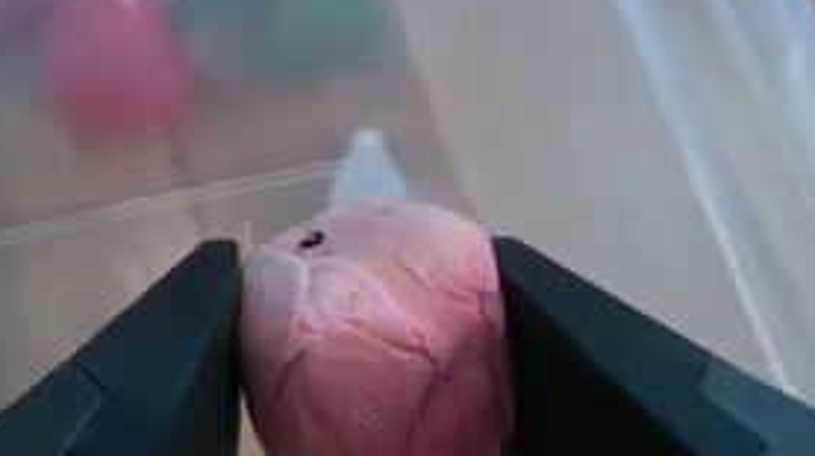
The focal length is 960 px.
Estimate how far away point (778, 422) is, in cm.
6.5
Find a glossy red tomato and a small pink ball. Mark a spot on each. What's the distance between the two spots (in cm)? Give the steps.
Glossy red tomato: pixel (119, 69), depth ≈ 16.4 cm
Small pink ball: pixel (372, 333), depth ≈ 8.4 cm
Difference across the image ≈ 4.5 cm
Depth difference = 16.4 - 8.4 = 8.0 cm
Total distance = sqrt(difference across the image^2 + depth difference^2) = sqrt(4.5^2 + 8.0^2) = 9.2 cm
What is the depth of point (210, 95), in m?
0.161
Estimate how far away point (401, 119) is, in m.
0.158
